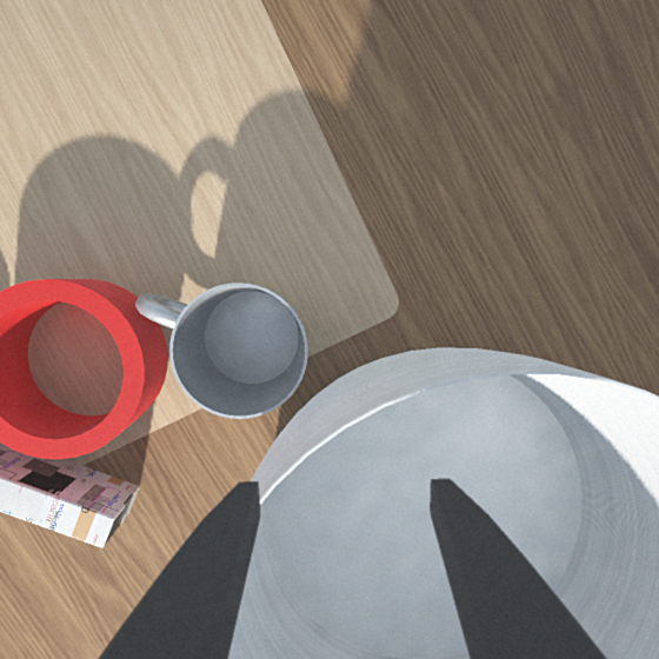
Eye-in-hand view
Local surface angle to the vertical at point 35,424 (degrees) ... 0
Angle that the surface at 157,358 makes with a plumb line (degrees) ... 0
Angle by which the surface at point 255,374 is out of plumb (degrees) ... 90
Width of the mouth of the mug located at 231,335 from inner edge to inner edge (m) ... 0.068
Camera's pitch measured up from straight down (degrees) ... 6
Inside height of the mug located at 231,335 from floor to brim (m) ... 0.060
